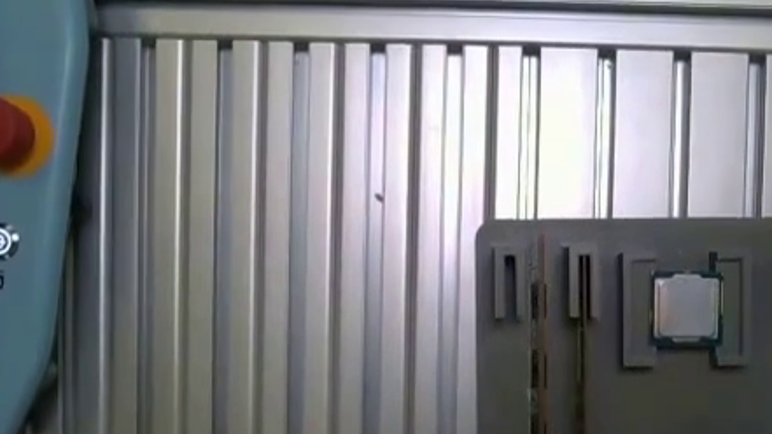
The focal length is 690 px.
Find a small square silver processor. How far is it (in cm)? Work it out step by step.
Position in the image: (685, 298)
Endpoints: (686, 273), (686, 343)
Size in pixels = 343 - 273 = 70 px
Real size: about 3.4 cm
Depth = focal length * real size / size in pixels = 690 * 3.4 / 70 = 33.5 cm
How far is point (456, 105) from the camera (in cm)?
35.6
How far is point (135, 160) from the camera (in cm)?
35.5
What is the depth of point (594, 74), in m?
0.355
